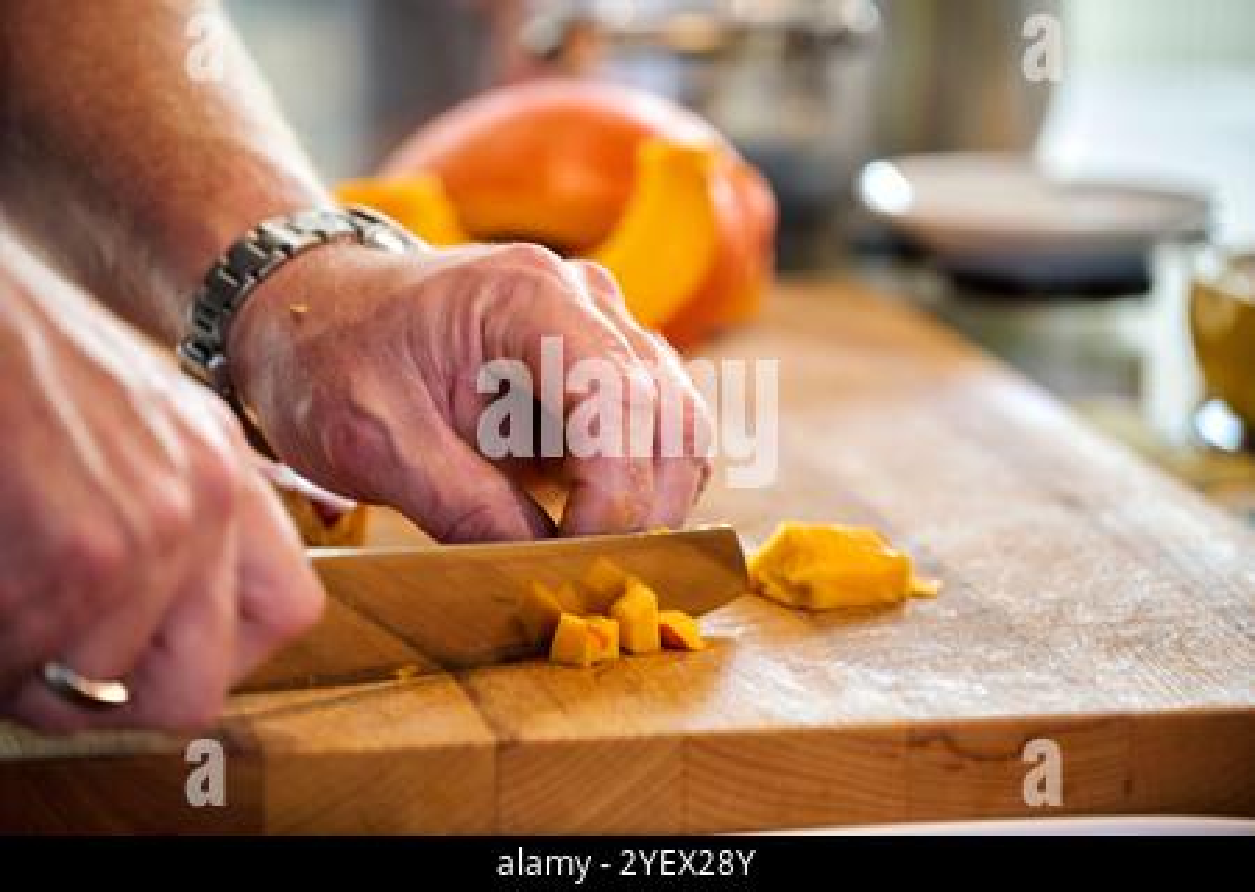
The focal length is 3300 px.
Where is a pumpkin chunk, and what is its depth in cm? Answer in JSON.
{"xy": [835, 570], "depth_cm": 106.9}
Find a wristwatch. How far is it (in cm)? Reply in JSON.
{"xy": [260, 268], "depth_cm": 109.6}
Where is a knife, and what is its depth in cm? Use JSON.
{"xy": [481, 600], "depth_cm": 99.6}
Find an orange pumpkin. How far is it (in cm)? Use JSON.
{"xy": [595, 185], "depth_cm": 149.8}
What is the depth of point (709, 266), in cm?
145.9
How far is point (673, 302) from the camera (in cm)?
145.2
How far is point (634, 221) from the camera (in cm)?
145.6
